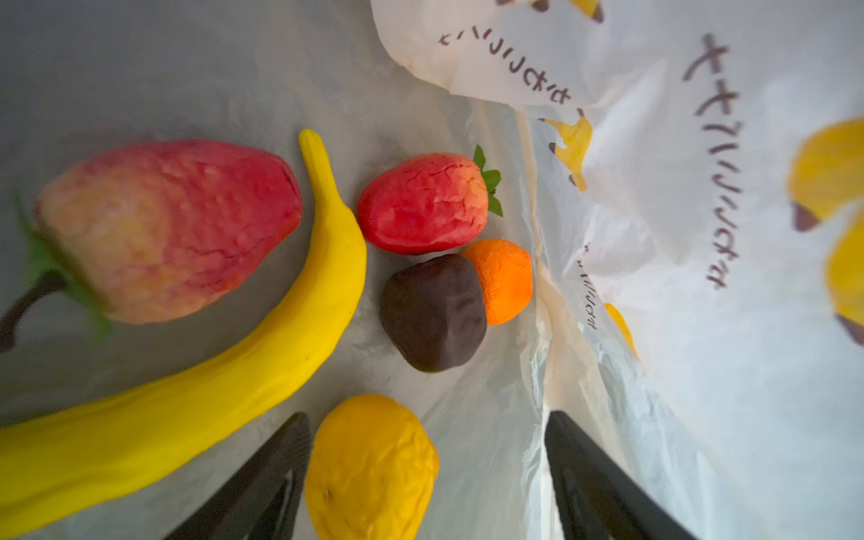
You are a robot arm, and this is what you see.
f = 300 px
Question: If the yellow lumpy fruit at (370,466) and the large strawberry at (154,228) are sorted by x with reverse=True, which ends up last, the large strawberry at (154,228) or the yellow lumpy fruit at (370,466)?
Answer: The large strawberry

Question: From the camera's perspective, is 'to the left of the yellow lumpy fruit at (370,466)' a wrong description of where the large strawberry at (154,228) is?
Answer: No

